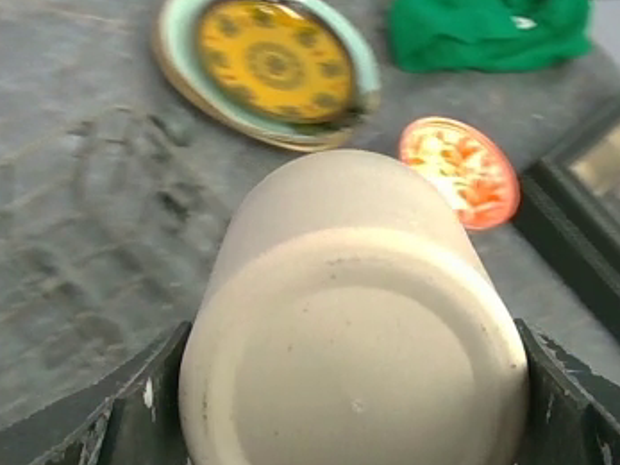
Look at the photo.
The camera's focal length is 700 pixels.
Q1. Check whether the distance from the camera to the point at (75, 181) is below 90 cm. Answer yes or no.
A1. yes

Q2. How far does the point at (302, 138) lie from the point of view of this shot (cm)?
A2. Depth: 58.1 cm.

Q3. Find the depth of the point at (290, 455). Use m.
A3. Close to 0.118 m.

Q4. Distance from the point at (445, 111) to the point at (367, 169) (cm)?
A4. Looks like 60.4 cm.

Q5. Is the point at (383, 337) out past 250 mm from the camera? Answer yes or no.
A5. no

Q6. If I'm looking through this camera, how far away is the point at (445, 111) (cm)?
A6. I'd say 73.0 cm.

